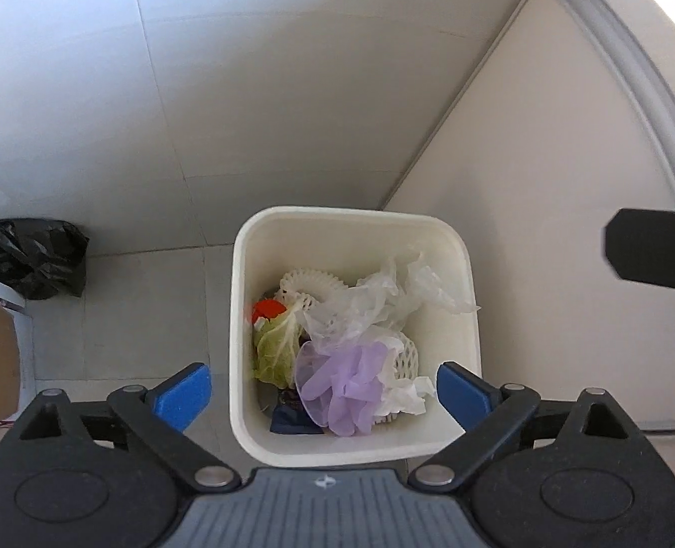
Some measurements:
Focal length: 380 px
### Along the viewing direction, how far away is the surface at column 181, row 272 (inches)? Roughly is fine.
26

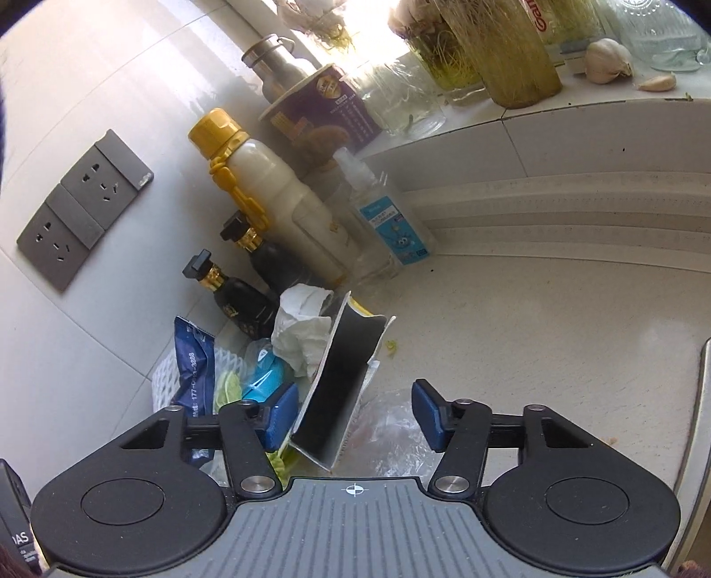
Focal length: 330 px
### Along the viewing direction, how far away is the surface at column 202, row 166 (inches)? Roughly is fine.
14

